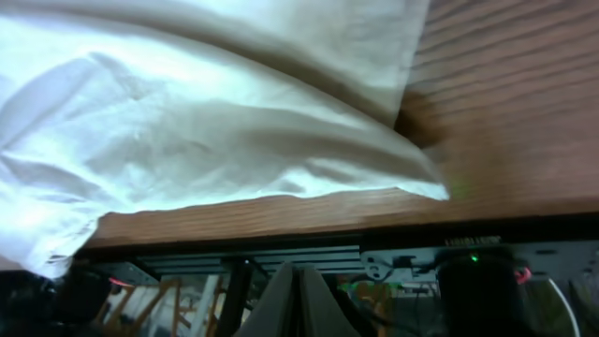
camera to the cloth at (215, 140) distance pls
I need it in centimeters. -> around 21.9 centimeters
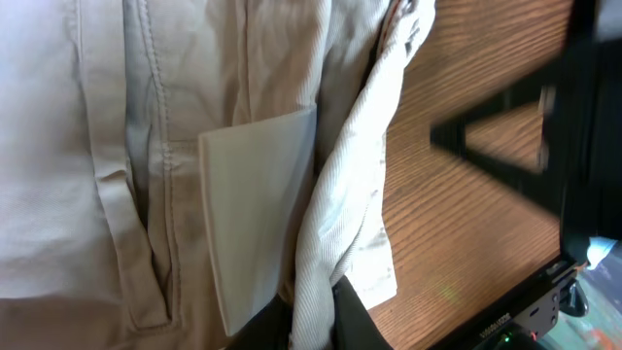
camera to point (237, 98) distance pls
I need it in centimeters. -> around 17.8 centimeters
